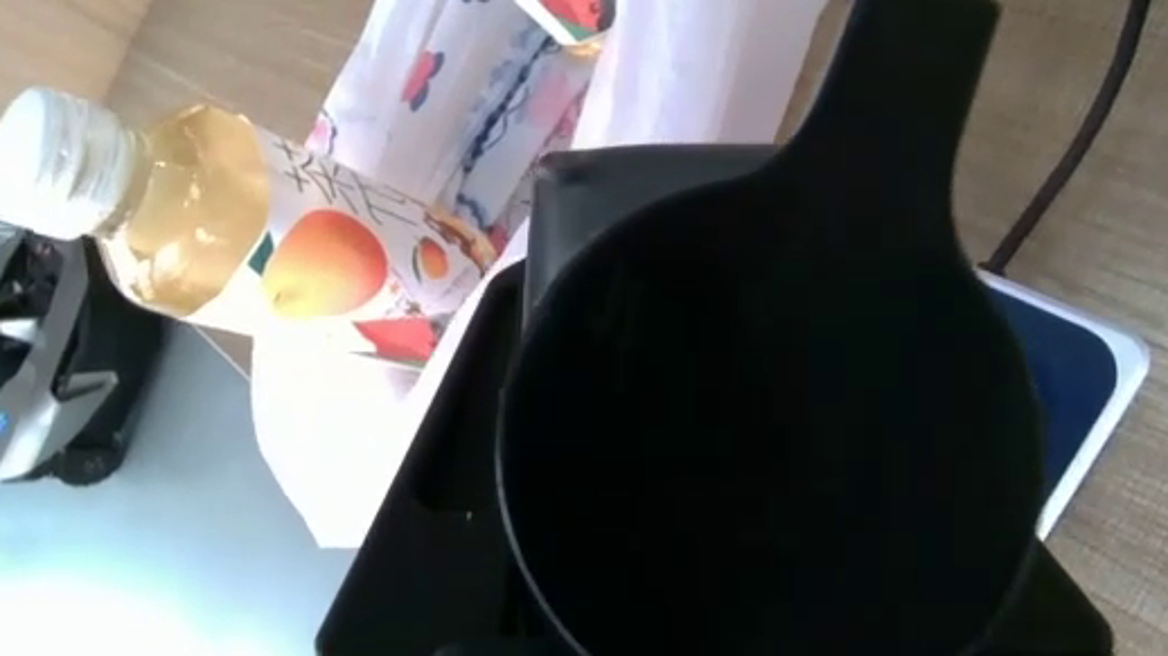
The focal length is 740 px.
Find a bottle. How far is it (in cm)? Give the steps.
Pixel: (255, 237)
Edges: (187, 318), (271, 136)
Size in pixels = √((271 − 187)² + (318 − 136)²) = 200 px
Actual size ≈ 6.5 cm
Depth = focal length × actual size / size in pixels = 740 × 6.5 / 200 = 24.1 cm
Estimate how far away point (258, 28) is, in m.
0.470
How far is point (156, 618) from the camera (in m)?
1.466
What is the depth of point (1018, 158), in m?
0.240
